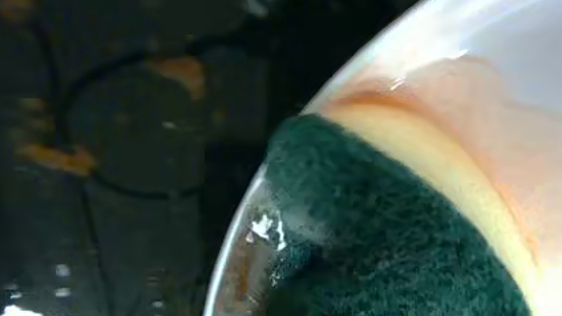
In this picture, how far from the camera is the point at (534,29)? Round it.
approximately 4 inches

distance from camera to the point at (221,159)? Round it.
approximately 4 inches

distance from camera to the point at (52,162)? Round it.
approximately 4 inches

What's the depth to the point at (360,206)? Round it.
approximately 3 inches

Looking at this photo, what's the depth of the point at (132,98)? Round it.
approximately 4 inches

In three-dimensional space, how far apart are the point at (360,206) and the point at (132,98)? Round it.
approximately 2 inches

